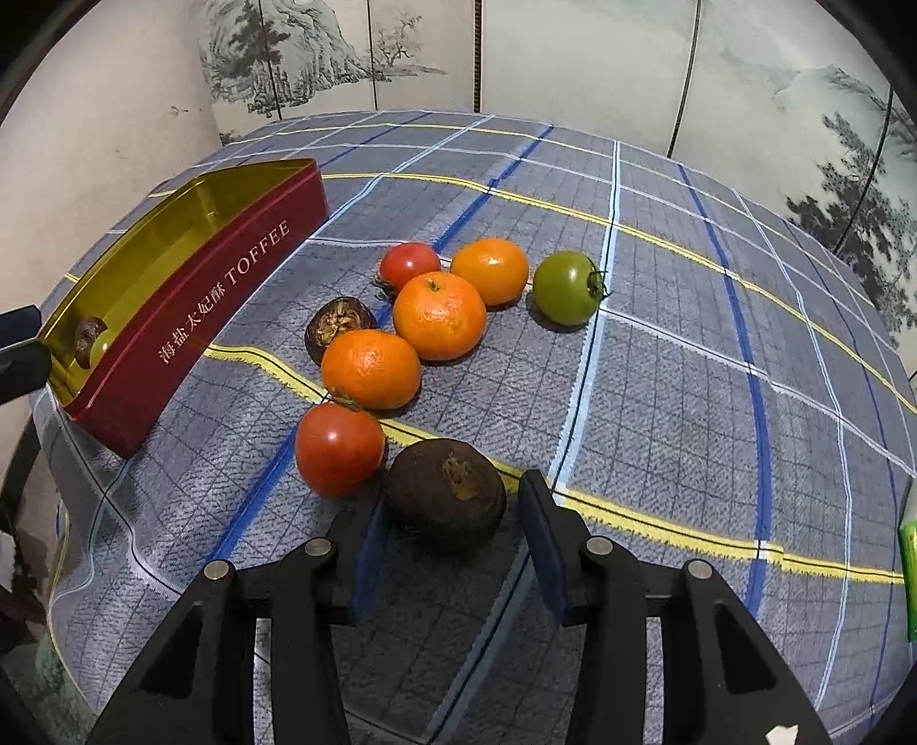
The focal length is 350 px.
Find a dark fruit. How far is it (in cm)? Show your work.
Position in the image: (446, 500)
Opposite edges: (395, 457), (496, 529)
Size in pixels = √((496 − 395)² + (529 − 457)²) = 124 px
Physical size ≈ 3.7 cm
Depth = focal length × physical size / size in pixels = 350 × 3.7 / 124 = 10.4 cm
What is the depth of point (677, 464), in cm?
12.7
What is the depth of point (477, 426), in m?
0.139
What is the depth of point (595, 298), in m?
0.149
